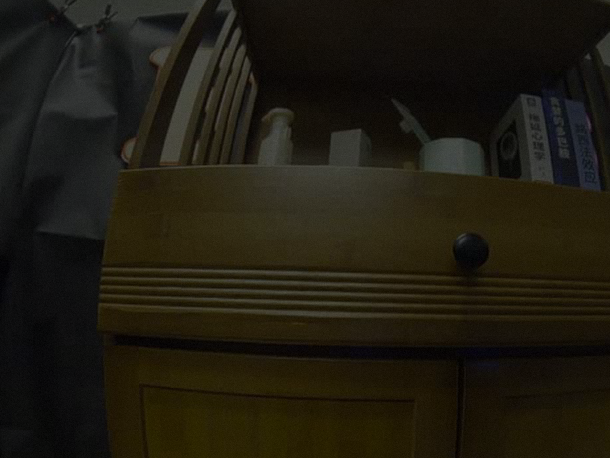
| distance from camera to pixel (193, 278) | 29.2 centimeters. |
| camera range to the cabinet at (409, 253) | 28.3 centimeters. |
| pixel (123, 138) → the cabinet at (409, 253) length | 69.9 centimeters. |
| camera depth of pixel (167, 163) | 75.6 centimeters. |
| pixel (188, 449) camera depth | 26.8 centimeters. |
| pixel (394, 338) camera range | 26.6 centimeters. |
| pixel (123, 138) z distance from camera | 77.7 centimeters. |
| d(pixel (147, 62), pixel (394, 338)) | 87.2 centimeters. |
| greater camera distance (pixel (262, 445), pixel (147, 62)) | Pixel (147, 62). |
